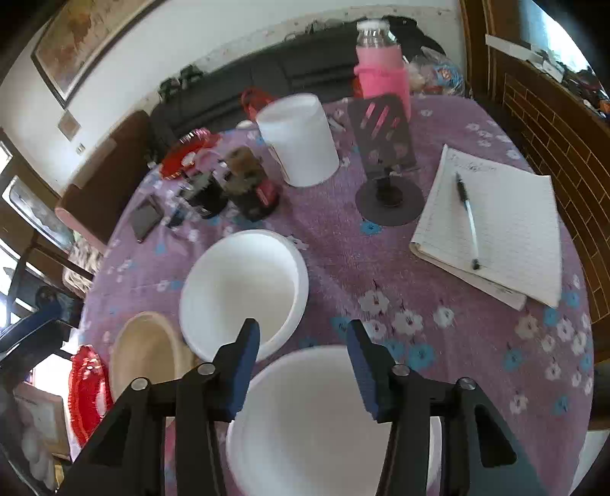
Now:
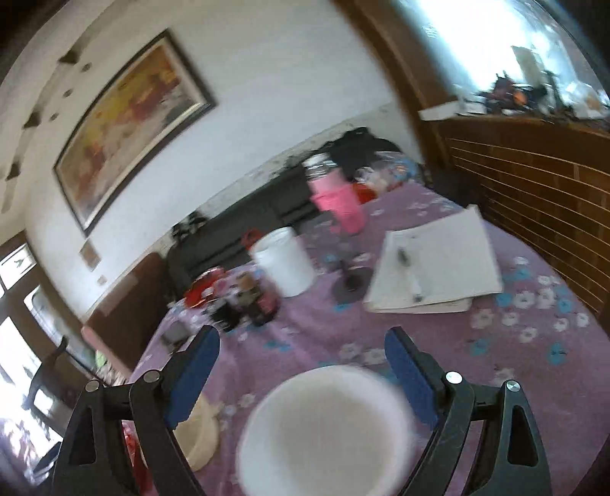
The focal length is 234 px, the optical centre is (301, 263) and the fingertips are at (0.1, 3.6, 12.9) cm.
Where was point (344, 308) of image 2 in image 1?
[374, 230]
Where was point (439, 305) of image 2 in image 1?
[493, 286]
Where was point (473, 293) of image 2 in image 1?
[530, 291]
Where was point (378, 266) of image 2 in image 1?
[431, 191]
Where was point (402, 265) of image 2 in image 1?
[459, 203]
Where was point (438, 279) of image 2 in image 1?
[499, 250]
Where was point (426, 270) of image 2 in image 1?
[487, 229]
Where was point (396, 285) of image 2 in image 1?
[450, 231]
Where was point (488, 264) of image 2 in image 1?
[556, 265]
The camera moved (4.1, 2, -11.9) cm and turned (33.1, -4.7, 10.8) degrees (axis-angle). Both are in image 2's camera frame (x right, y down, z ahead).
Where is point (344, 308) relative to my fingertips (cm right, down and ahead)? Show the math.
Match in image 1: (374, 230)
Lens distortion: small
With the camera's turn undone = (374, 230) rotated by (-33.1, 4.7, -10.8) degrees = (408, 355)
Shift in x = 408 - 344 = 64 px
Pixels from centre = 408 - 301 = 107 px
Depth = (focal length * move right - pixels from centre * move ahead) / shift = (234 * 4.1 - 107 * (-11.9)) / 64 = (959.4 - (-1273.3)) / 64 = 2232.7 / 64 = 34.9 cm
Right of the camera ≈ 6.6 cm
Down from the camera ≈ 6.9 cm
From the fingertips = (right, down, depth) - fingertips = (6.6, 6.9, 34.9) - (0.1, 3.6, 12.9) = (6.5, 3.3, 22.0) cm
Between the fingers? no
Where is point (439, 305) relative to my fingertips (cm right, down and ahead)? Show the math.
Match in image 1: (493, 286)
Lens distortion: too large to triangulate
Depth ≈ 24.1 cm
Right of the camera ≈ 16.6 cm
Down from the camera ≈ 5.1 cm
From the fingertips = (right, down, depth) - fingertips = (16.6, 5.1, 24.1) - (0.1, 3.6, 12.9) = (16.5, 1.5, 11.2) cm
Between the fingers? no
